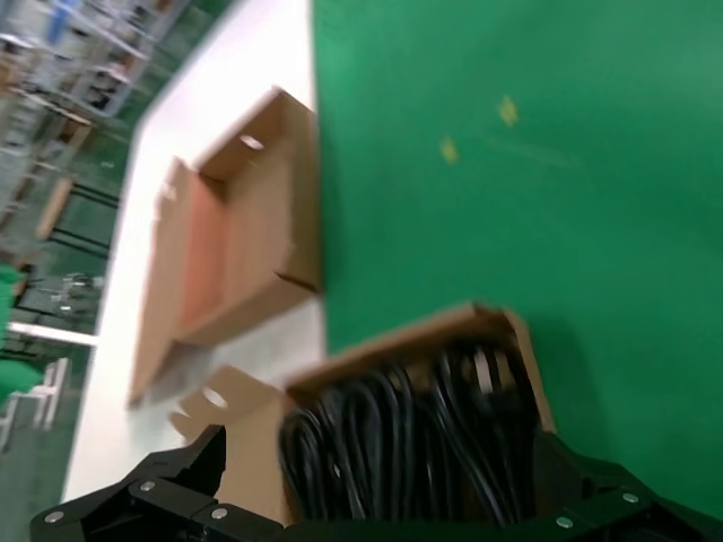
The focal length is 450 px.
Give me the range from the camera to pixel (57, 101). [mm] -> 3654mm
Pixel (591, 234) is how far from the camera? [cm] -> 26.7cm
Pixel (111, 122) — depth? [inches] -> 159.5in
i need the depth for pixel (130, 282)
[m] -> 0.763m
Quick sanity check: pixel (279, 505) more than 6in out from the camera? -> yes
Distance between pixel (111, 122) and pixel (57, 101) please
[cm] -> 46.3cm
